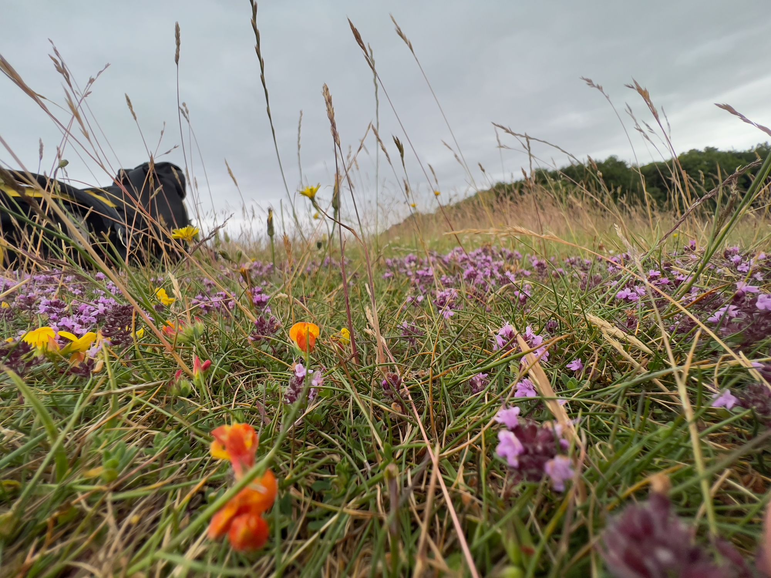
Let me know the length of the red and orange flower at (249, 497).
2.8 centimeters

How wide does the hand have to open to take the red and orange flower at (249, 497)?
1.5 centimeters

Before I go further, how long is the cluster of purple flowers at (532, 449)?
2.2 centimeters

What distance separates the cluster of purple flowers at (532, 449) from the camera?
9.5 centimeters

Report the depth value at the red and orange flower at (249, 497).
9.0 centimeters

